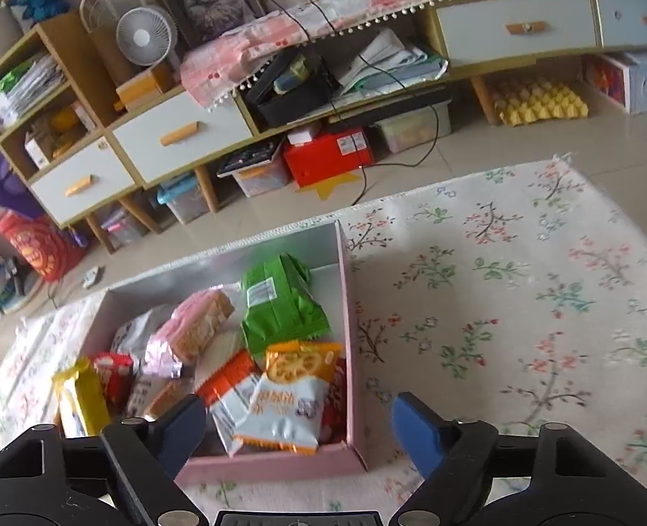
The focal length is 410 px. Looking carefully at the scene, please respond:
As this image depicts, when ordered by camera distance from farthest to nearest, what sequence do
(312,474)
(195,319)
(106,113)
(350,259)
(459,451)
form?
(106,113), (350,259), (195,319), (312,474), (459,451)

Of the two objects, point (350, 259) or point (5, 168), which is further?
point (5, 168)

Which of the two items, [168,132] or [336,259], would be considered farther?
[168,132]

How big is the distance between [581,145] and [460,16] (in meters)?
0.443

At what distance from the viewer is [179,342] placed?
11.12 inches

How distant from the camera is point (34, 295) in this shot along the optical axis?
1371 mm

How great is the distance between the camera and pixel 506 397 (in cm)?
22.1

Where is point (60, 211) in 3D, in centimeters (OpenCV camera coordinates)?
(-86.5, -19.0, 115.1)

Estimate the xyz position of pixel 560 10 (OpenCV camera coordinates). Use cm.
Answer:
(61.6, -66.8, 78.3)

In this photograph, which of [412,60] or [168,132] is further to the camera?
[168,132]

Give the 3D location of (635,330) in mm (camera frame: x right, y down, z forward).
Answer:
(210, 39, 214)

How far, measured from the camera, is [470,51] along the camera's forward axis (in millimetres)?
886

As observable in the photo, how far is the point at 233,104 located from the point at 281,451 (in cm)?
95.4

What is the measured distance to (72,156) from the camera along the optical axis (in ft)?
3.376

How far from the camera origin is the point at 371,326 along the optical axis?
30.1cm

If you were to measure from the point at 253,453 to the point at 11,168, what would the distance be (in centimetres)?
139.6

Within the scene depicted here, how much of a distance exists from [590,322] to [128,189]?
120.7 cm

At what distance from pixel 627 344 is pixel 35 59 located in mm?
1349

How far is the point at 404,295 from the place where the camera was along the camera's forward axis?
31.2 cm

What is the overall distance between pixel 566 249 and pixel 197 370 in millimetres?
301

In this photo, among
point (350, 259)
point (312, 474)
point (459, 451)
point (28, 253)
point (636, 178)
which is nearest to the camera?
point (459, 451)

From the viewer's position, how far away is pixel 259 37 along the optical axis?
35.55 inches

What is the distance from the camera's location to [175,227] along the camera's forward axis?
1.269 meters
